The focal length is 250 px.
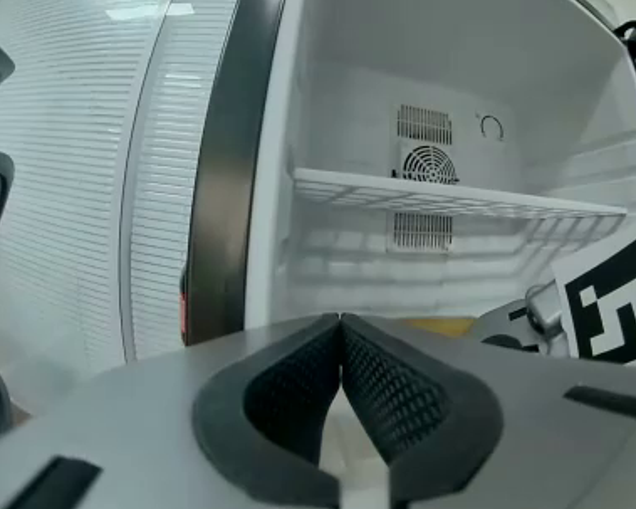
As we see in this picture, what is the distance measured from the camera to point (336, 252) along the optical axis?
1.019 feet

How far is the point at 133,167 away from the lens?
52.8 centimetres

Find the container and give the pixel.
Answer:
(437, 328)

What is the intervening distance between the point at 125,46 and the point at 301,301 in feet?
2.542

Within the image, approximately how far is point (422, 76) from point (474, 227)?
0.740 feet

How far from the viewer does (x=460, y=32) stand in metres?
0.181

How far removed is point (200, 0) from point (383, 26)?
2.024ft

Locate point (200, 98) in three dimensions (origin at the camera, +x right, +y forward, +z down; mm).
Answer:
(-292, 504, -357)

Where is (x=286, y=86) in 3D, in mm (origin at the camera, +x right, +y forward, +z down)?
(-12, 76, -58)

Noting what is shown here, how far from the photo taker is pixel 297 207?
29.3 cm

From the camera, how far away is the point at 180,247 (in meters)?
0.584

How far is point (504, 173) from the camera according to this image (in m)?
0.311

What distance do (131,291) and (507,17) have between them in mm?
871

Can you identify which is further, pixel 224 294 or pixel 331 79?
pixel 331 79

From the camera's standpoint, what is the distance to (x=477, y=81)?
0.260 meters

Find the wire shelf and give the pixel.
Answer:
[467,197]

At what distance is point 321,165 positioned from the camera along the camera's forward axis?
0.924ft

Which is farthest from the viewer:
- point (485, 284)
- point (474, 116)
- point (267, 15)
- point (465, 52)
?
point (485, 284)

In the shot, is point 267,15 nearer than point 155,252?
Yes
